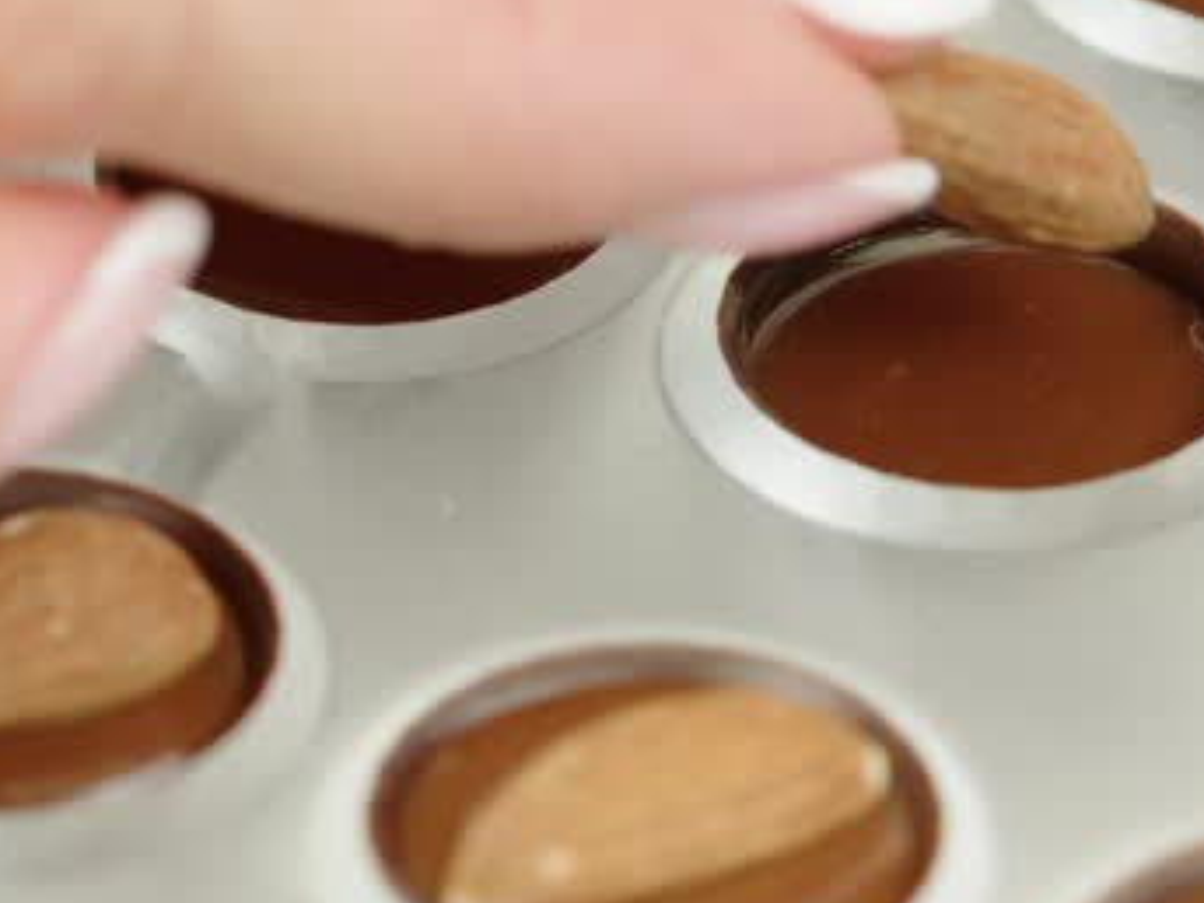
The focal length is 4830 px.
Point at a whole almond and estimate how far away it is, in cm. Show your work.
Pixel: (656, 806)
Edges: (446, 876), (873, 740)
Apparent size = sqrt((873 - 446)**2 + (876 - 740)**2) = 448 px
True size ~ 2.1 cm
Depth = focal length * true size / apparent size = 4830 * 2.1 / 448 = 22.6 cm
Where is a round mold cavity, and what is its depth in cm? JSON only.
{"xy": [992, 505], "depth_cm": 24.5}
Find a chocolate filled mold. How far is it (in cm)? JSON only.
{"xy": [985, 379], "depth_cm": 25.4}
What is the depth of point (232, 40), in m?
0.22
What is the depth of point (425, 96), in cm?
22.0
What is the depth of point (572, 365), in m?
0.26
